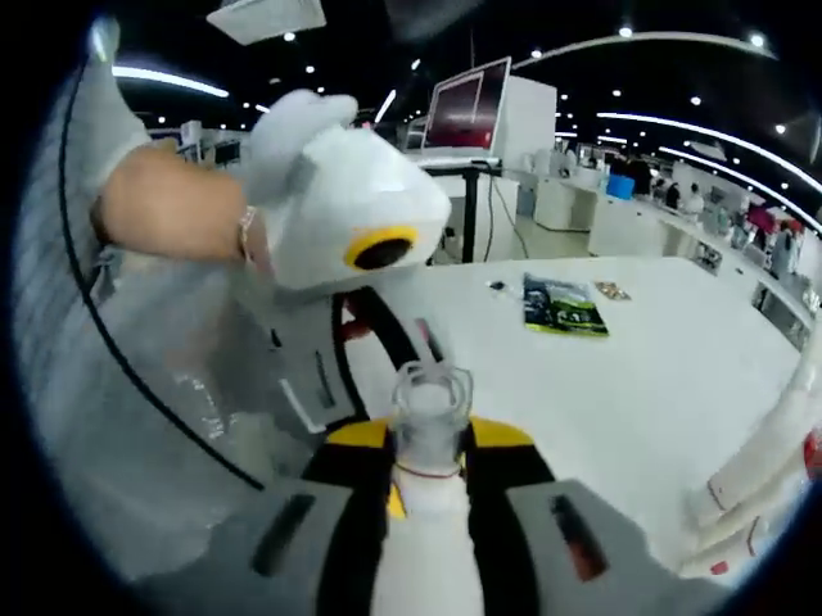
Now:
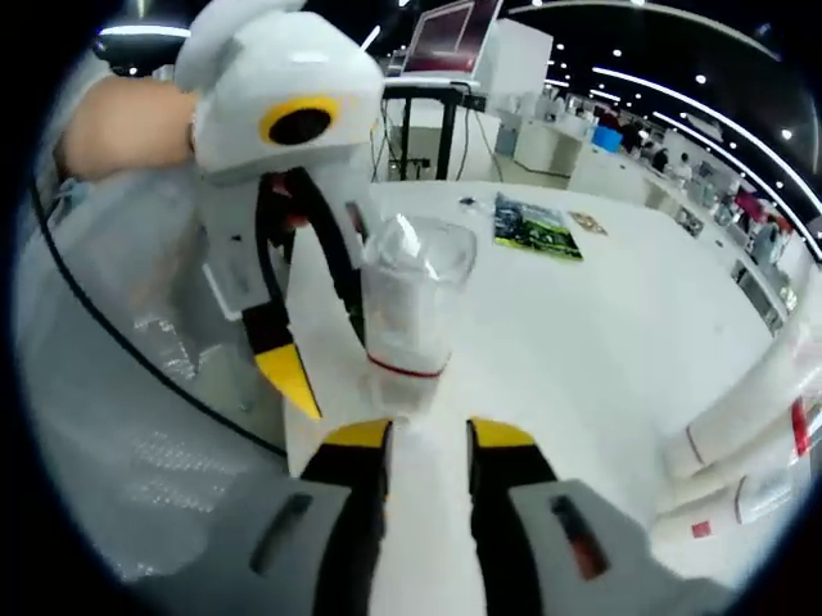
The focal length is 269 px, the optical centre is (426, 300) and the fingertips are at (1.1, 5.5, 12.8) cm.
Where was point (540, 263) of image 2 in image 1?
[569, 346]
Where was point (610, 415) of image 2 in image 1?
[637, 478]
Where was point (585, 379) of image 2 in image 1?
[613, 452]
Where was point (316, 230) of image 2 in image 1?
[382, 341]
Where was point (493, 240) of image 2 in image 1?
[524, 326]
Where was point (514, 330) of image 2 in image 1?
[548, 417]
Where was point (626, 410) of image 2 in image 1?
[652, 471]
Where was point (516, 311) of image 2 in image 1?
[549, 398]
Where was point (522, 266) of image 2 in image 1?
[552, 352]
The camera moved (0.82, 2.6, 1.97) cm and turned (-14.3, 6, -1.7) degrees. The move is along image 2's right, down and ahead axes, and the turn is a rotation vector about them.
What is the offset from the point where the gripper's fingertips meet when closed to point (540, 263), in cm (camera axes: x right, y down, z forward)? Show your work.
In image 1: (569, 346)
Lens distortion: too large to triangulate
Depth ≈ 28.1 cm
Right of the camera ≈ 12.8 cm
Down from the camera ≈ -4.1 cm
From the fingertips = (right, down, depth) − fingertips = (12.8, -4.1, 28.1) − (1.1, 5.5, 12.8) = (11.7, -9.6, 15.3) cm
Would the fingertips close on that exact spot? no
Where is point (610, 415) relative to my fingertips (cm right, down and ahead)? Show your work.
In image 1: (637, 478)
Lens distortion: too large to triangulate
Depth ≈ 15.6 cm
Right of the camera ≈ 14.1 cm
Down from the camera ≈ 8.8 cm
From the fingertips = (right, down, depth) − fingertips = (14.1, 8.8, 15.6) − (1.1, 5.5, 12.8) = (13.0, 3.3, 2.8) cm
Would the fingertips close on that exact spot? no
